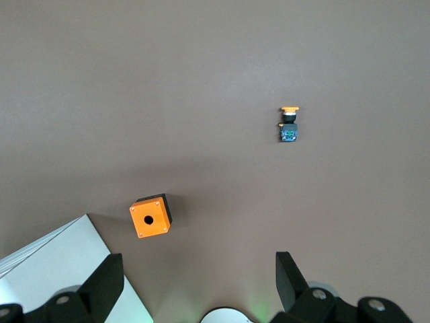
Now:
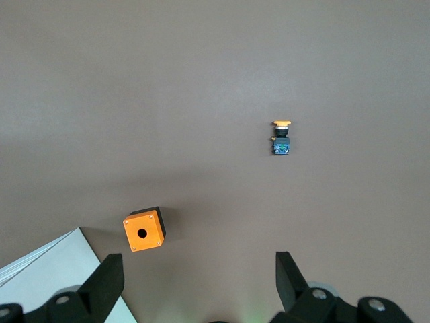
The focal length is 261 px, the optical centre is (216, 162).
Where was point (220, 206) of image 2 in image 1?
[226, 194]
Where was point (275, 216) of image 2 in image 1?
[281, 203]
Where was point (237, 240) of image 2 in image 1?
[243, 227]
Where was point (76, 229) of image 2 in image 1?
[84, 215]
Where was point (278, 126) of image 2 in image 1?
[286, 112]
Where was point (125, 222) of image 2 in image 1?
[131, 209]
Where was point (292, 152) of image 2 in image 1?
[300, 139]
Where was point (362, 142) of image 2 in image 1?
[372, 129]
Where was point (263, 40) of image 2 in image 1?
[271, 22]
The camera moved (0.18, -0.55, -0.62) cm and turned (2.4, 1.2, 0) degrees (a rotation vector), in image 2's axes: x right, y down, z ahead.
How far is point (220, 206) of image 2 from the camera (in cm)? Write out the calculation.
In image 1: (226, 194)
Lens distortion: small
Without the rotation = (226, 194) rotated by (-2.4, -1.2, 0) degrees = (221, 205)
Shift in x = 221 - 220 = 1 px, too small to triangulate
Depth by eye ~ 64.8 cm
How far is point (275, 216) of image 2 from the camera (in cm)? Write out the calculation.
In image 1: (281, 203)
Lens distortion: small
Without the rotation = (281, 203) rotated by (-2.4, -1.2, 0) degrees = (276, 214)
Shift in y = 214 - 216 = -2 px, too small to triangulate
Depth by eye ~ 65.2 cm
